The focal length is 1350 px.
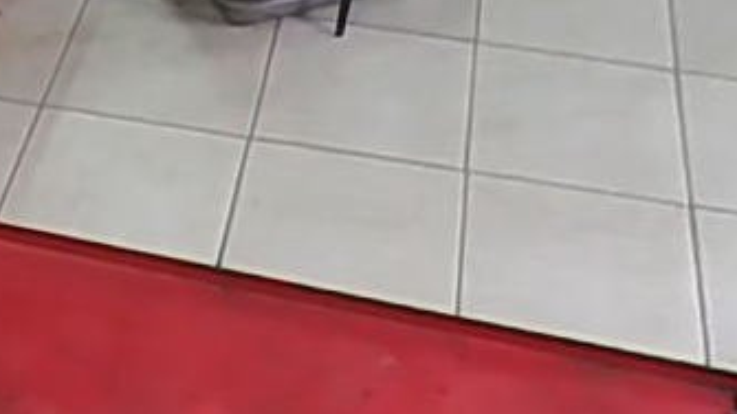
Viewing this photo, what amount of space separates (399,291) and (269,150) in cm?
18.5

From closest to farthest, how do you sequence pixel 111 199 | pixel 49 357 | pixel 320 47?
pixel 49 357 < pixel 111 199 < pixel 320 47

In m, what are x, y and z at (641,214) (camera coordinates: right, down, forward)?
(0.234, 0.007, 1.225)

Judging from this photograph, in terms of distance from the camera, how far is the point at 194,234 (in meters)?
1.133

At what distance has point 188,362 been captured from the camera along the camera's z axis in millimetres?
804

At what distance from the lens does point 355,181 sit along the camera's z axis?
1205 mm

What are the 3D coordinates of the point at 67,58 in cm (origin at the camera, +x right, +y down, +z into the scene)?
(-28.5, -14.1, 126.4)

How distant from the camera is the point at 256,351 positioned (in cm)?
82.3

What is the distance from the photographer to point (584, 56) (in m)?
1.370

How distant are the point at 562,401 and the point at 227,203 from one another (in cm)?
42.3

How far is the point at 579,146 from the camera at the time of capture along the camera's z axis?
1.273 metres

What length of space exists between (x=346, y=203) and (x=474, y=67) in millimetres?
236

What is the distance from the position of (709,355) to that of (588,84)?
33.2 cm

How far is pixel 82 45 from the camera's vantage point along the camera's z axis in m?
1.283

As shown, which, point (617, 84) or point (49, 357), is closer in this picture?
point (49, 357)

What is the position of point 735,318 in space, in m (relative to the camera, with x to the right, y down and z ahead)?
(0.290, 0.090, 1.133)

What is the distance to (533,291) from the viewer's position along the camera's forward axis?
1.141 meters

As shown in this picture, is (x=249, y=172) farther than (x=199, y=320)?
Yes

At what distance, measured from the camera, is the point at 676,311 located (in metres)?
1.140

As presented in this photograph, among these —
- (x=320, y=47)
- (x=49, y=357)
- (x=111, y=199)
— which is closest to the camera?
(x=49, y=357)

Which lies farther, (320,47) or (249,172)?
(320,47)

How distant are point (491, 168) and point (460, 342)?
1.321 ft

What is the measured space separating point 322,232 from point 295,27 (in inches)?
10.63
